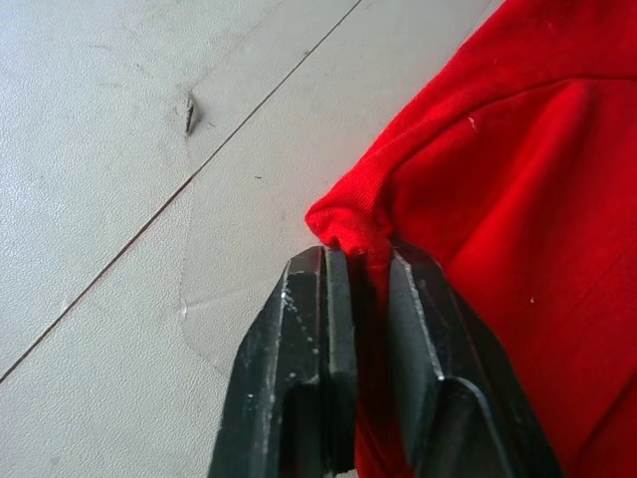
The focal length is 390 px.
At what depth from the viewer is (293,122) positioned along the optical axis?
122 millimetres

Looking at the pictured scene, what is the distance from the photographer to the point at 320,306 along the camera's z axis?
65 mm

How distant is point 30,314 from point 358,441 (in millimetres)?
84

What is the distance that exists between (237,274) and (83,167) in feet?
0.183

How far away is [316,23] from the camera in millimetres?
140

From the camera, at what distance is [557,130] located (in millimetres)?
107

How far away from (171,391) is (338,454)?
0.159ft

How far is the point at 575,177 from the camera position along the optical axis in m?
0.107

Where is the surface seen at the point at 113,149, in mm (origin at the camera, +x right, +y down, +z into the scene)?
(-60, -25, 114)

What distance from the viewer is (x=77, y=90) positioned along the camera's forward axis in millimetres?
121

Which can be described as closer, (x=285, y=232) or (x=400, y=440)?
(x=400, y=440)

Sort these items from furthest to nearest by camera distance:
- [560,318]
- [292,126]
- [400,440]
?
1. [292,126]
2. [560,318]
3. [400,440]

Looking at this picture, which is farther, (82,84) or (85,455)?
(82,84)

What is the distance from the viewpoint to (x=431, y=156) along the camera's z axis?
10.0 cm

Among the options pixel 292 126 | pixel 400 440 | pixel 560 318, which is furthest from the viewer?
pixel 292 126

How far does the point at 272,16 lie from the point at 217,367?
0.392ft

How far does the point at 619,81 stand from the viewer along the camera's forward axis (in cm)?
12.0

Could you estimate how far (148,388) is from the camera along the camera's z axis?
9.2 centimetres

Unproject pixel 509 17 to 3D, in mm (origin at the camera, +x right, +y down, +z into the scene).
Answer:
(62, -70, 124)

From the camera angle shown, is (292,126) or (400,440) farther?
(292,126)

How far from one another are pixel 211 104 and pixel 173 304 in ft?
0.210

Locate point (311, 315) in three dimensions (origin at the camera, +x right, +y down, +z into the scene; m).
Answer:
(-0.001, 0.013, 0.064)

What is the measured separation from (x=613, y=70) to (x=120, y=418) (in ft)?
0.556
